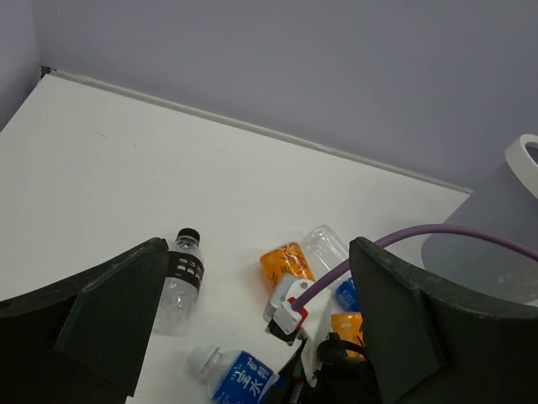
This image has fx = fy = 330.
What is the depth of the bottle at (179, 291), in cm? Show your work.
True span ≈ 13.9 cm
Endpoints: (171, 334), (193, 229)
Span in pixels = sqrt((193 - 171)^2 + (334 - 229)^2) = 107 px
Depth = focal length * true span / span in pixels = 330 * 13.9 / 107 = 42.9 cm
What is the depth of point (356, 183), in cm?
76.1
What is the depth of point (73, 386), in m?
0.08
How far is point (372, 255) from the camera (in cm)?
11.8
